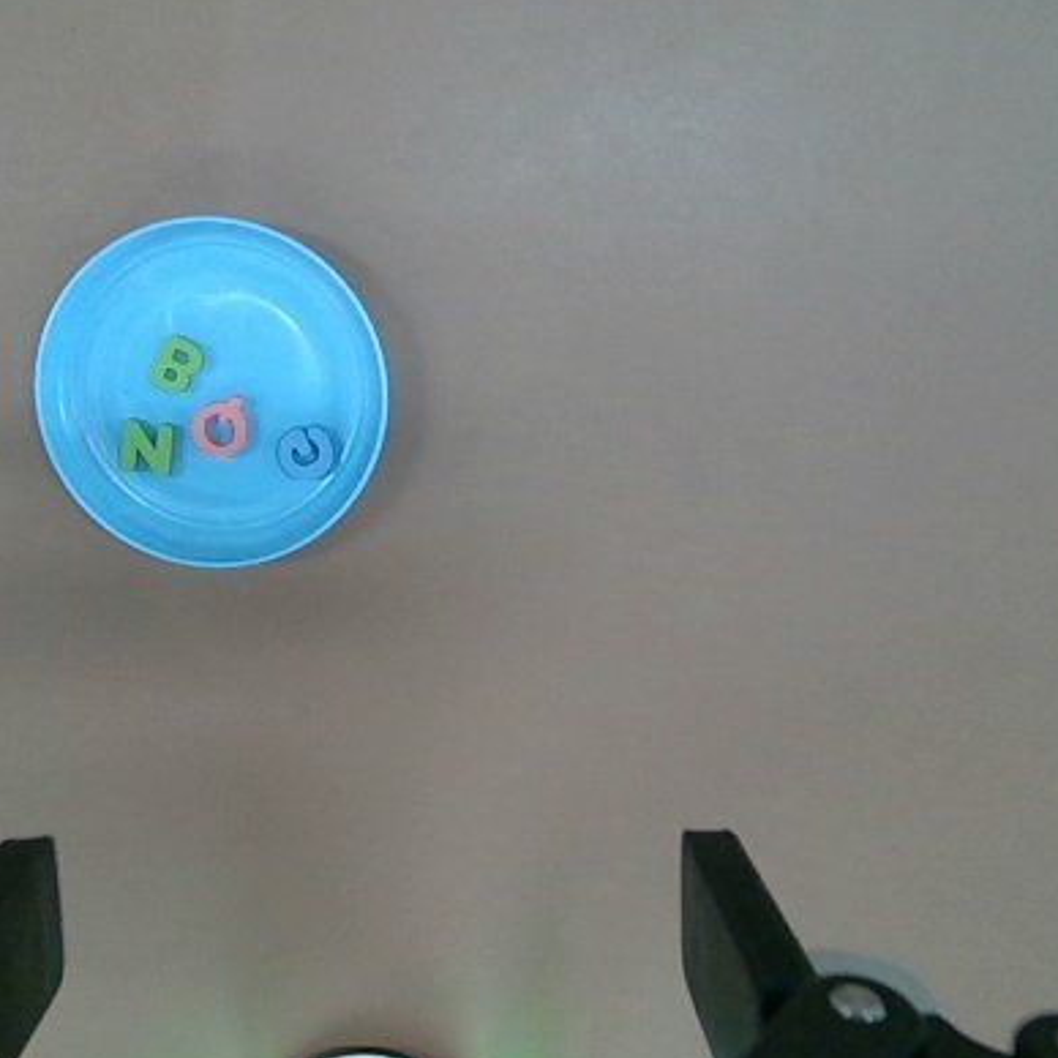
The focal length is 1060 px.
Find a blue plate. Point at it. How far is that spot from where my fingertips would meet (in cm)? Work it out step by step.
Where the fingertips would meet: at (370, 852), depth ≈ 16.4 cm
Blue plate: at (96, 467), depth ≈ 61.0 cm
Forward = object depth - fingertip depth = 61.0 - 16.4 = 44.6 cm
Right of the fingertips ≈ -18.8 cm
Down from the fingertips ≈ -6.0 cm
Distance = √(forward² + right² + down²) = √(44.6² + (-18.8)² + (-6.0)²) = 48.8 cm
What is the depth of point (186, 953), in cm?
68.5
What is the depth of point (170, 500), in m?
0.620
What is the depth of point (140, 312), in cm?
60.2
